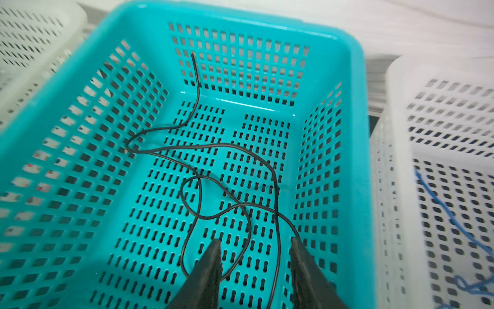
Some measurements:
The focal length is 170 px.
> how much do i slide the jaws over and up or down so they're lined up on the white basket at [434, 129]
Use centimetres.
21.8 right; 1.3 up
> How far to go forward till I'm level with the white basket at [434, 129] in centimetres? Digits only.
13.2
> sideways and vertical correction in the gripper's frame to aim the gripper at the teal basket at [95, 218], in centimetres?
16.5 left; 5.3 down
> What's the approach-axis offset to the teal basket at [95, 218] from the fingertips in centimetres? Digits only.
7.1
